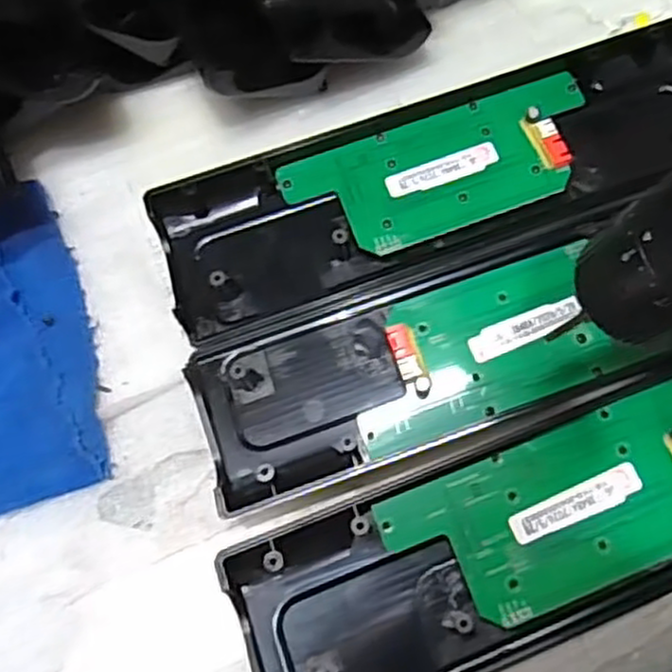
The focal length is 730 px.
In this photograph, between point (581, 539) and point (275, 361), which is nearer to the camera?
point (581, 539)

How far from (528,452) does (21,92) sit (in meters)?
0.24

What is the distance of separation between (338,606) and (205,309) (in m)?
0.12

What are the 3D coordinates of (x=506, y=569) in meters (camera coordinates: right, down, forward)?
(0.059, 0.079, 0.255)

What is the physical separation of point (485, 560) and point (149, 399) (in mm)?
142

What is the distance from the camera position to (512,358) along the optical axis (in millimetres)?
279

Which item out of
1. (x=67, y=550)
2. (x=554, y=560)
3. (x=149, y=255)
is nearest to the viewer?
(x=554, y=560)

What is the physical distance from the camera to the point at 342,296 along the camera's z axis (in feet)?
1.00

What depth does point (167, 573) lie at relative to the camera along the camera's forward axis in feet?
0.90

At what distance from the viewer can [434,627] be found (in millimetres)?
261

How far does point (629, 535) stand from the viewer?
0.26 meters

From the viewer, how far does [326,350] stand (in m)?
0.30

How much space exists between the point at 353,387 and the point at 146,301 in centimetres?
9.4

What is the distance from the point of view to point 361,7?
293 millimetres

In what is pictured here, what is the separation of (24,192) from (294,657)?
0.21 meters

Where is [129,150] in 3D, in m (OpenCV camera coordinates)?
(-0.093, -0.085, 0.336)

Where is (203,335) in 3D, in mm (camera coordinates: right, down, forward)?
(-52, -1, 299)

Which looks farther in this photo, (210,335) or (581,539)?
(210,335)

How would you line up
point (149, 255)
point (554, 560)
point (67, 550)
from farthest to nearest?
point (149, 255) → point (67, 550) → point (554, 560)

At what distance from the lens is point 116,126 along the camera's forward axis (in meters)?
0.34

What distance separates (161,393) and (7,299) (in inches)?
2.95

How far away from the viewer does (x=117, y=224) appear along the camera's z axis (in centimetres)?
32.2

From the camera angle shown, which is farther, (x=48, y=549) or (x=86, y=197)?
(x=86, y=197)
